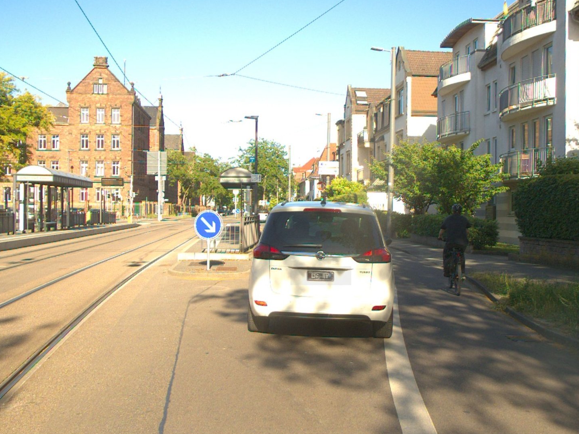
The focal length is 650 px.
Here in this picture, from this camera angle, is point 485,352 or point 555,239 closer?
point 485,352

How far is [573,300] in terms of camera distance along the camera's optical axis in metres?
8.60

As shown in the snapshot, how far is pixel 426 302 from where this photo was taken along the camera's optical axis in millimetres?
11459

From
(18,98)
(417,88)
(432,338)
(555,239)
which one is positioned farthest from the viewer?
(18,98)

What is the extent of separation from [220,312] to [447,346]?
3506mm

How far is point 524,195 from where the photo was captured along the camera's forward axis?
1871 centimetres

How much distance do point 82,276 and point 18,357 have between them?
26.8ft

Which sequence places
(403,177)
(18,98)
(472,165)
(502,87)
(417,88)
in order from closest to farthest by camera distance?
1. (472,165)
2. (502,87)
3. (403,177)
4. (417,88)
5. (18,98)

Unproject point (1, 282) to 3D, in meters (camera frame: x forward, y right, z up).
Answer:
(13.44, -5.97, -1.30)

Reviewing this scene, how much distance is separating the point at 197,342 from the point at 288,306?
3.73 ft

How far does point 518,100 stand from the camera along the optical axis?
27358mm

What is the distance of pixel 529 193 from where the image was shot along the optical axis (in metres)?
18.4

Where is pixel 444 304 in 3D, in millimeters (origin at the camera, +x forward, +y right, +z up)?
(11342, 2692, -1445)

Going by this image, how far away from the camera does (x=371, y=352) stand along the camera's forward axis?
728 cm

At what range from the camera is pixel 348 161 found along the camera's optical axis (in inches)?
2762

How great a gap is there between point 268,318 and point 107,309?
3.19 m

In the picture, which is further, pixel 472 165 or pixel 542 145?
pixel 472 165

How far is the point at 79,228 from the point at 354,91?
38008mm

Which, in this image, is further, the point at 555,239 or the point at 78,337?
the point at 555,239

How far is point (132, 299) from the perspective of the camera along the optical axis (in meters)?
11.0

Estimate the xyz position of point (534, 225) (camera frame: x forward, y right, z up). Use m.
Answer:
(18.38, 6.92, -0.23)

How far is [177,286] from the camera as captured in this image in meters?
12.7

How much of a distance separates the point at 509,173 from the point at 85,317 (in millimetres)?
22445
